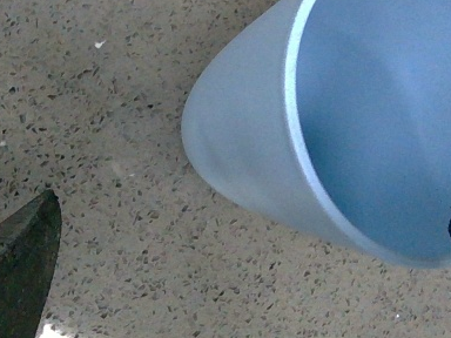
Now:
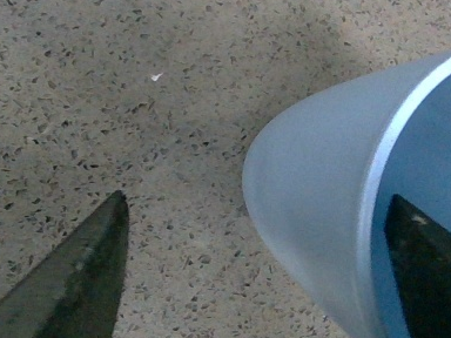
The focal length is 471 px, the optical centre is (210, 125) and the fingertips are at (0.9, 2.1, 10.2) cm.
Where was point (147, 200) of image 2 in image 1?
[95, 160]
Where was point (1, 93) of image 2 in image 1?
out of view
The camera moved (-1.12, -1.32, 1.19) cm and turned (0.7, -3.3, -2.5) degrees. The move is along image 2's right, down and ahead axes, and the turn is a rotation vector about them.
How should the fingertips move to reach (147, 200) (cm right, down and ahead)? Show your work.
Same point in image 1: (95, 160)
Lens distortion: small
With the camera's turn undone = (95, 160) rotated by (-0.7, 3.3, 2.5) degrees = (122, 161)
Disparity in y = 161 − 200 = -39 px
Pixels from centre = 161 − 125 = 36 px
Depth = (focal length × move down − pixels from centre × move ahead) ÷ disparity = (471 × (-1.32) − 36 × 1.19) ÷ (-39) = (-621.72 − 42.84) ÷ (-39) = -664.56 ÷ (-39) = 17.0 cm
Right of the camera = (x − centre x) × depth ÷ focal length = (147 − 210) × 17.0 ÷ 471 = -2.3 cm
Down from the camera = (y − centre y) × depth ÷ focal length = (200 − 125) × 17.0 ÷ 471 = 2.7 cm
Offset = (right, down, depth) − fingertips = (-2.3, 2.7, 17.0) − (0.9, 2.1, 10.2) = (-3.2, 0.6, 6.8) cm
Between the fingers? no
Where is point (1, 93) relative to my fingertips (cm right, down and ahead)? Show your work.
Same point in image 1: out of view, so can't triangulate
Estimated depth ≈ 15.5 cm
Right of the camera = (x − centre x) × depth ÷ focal length = (1 − 210) × 15.5 ÷ 471 = -6.9 cm
Down from the camera = (y − centre y) × depth ÷ focal length = (93 − 125) × 15.5 ÷ 471 = -1.1 cm
Offset = (right, down, depth) − fingertips = (-6.9, -1.1, 15.5) − (0.9, 2.1, 10.2) = (-7.8, -3.2, 5.3) cm
Between the fingers? no
